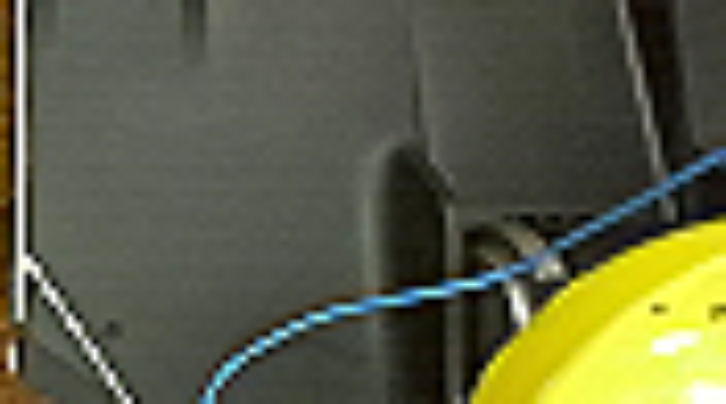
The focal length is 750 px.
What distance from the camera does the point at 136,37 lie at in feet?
1.39

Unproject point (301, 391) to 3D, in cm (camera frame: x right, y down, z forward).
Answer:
(-3.5, 10.5, 40.8)

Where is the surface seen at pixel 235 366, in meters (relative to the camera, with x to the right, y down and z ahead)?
(-0.068, 0.088, 0.389)

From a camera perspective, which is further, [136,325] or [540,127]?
[540,127]

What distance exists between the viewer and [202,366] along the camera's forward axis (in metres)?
0.40

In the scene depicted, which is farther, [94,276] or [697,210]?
[697,210]

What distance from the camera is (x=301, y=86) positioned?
445 mm

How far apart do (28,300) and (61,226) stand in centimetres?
4.3

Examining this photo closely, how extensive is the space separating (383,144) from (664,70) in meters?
0.23

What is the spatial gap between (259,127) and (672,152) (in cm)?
28.9

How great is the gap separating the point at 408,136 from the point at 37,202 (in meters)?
0.22

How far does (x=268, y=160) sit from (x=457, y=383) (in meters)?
0.16

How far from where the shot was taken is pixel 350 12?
1.520 feet

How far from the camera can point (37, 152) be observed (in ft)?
1.30

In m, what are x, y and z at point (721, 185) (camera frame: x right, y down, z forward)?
(0.239, -0.010, 0.526)

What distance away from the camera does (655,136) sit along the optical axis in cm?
54.4

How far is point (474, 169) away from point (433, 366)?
14.8cm

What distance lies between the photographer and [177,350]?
1.293ft

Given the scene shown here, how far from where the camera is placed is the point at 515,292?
14.48 inches

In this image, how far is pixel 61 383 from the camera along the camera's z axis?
15.25 inches
